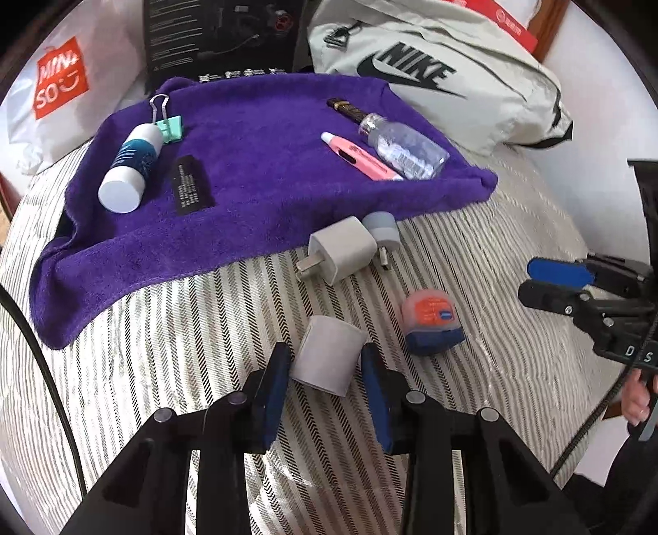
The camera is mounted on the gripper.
Could you estimate how far the spot at pixel x=348, y=121 is from the camera? Roughly is fine.
Answer: 228 mm
Tell me how far into the scene the spot at pixel x=324, y=91 sits, measured from the camera. Roughly is fine.
Answer: 233 mm
Camera distance of the spot at pixel x=355, y=234? Roughly is fine.
Answer: 134 mm
How far is the spot at pixel x=489, y=325 from me, looking through this camera? Roughly is fine.
Answer: 155 mm
Between the spot at pixel x=141, y=206 and the spot at pixel x=400, y=440, which is nearer the lens?
Answer: the spot at pixel x=400, y=440
In this picture, how far from the camera is the spot at pixel x=340, y=312? Roughly is fine.
Answer: 141 mm
